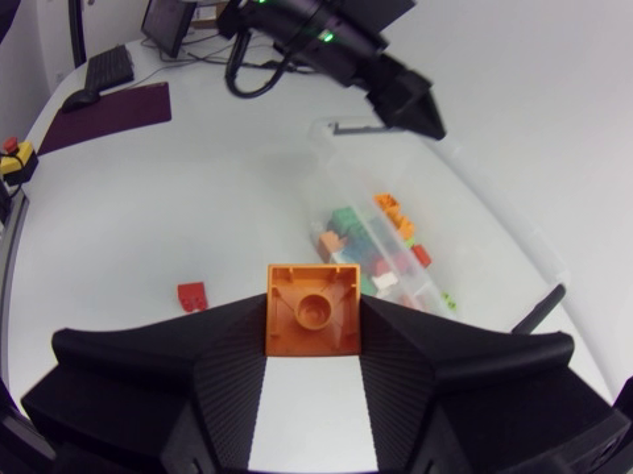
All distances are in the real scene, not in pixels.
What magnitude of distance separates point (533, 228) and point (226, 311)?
1.036 ft

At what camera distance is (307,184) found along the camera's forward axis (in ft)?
1.65

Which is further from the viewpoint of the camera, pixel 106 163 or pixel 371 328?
pixel 106 163

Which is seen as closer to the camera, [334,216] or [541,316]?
[541,316]

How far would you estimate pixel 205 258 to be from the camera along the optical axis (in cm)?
37.6

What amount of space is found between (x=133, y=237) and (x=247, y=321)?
384 millimetres

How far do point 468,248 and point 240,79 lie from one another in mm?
738

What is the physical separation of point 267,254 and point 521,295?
32.3 cm

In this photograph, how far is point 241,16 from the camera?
0.566 ft

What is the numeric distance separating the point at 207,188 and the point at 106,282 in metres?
0.22

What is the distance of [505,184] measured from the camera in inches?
20.41

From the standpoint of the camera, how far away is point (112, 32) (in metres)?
1.24

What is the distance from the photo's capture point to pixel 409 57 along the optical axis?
646 millimetres

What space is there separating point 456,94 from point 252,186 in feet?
1.60

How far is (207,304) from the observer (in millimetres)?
328

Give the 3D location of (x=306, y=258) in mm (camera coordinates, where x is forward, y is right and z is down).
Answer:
(404, -13, 29)

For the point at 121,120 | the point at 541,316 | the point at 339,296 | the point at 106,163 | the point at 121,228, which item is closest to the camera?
the point at 339,296

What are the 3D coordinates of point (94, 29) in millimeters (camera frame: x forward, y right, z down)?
(1143, -1415, -1283)

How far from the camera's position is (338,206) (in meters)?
0.31

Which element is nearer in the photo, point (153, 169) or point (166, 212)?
point (166, 212)

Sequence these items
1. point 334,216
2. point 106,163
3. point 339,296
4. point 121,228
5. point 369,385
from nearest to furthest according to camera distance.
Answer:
point 369,385
point 339,296
point 334,216
point 121,228
point 106,163

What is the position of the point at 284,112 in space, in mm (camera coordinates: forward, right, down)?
(653, -76, -289)

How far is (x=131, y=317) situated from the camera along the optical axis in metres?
0.30
